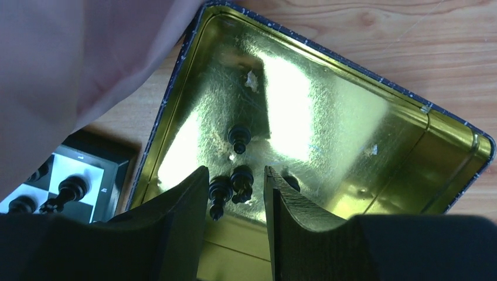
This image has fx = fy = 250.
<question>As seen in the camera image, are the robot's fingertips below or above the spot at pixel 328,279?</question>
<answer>In the camera image, the robot's fingertips are above the spot at pixel 328,279.</answer>
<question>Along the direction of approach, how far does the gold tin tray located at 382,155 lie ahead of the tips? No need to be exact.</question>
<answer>Still 3 centimeters.</answer>
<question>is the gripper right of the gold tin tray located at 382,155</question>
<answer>no</answer>
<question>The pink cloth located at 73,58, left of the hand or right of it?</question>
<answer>Easy: left.</answer>
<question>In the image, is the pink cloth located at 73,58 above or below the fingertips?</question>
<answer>In the image, the pink cloth located at 73,58 is above the fingertips.</answer>
